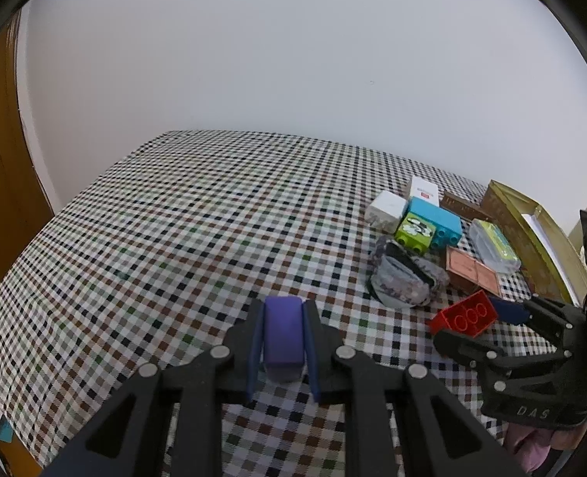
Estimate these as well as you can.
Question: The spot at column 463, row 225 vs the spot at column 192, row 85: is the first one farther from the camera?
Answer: No

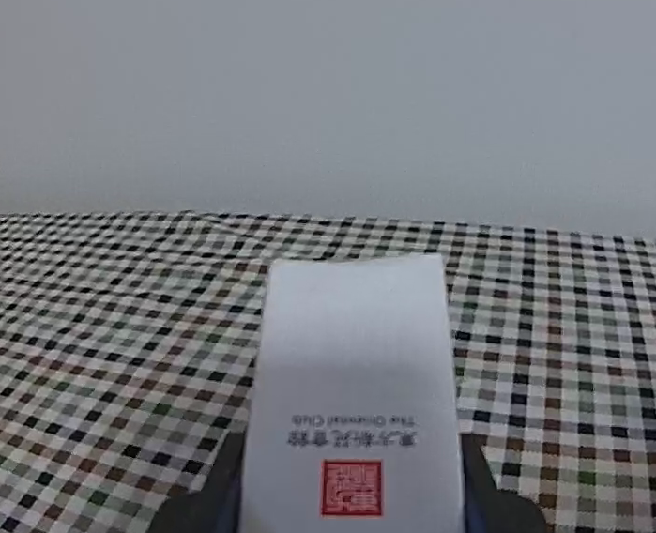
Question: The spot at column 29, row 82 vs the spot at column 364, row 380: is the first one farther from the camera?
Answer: Yes

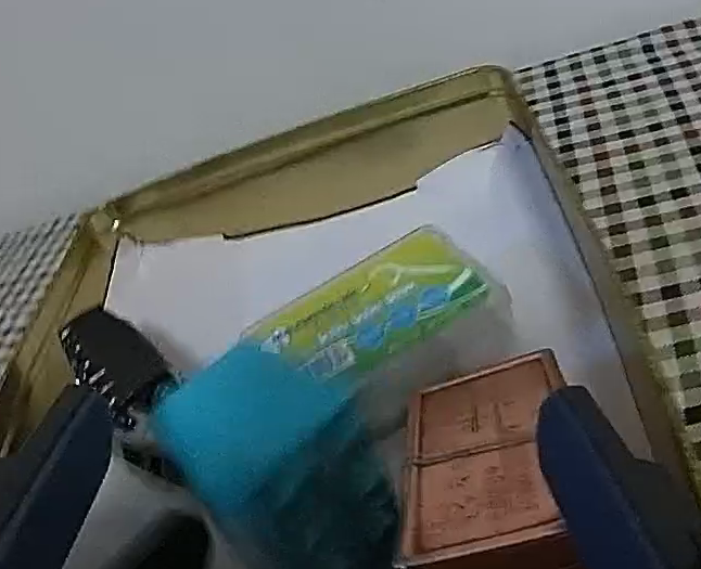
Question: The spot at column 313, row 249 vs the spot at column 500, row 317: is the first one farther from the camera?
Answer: Yes

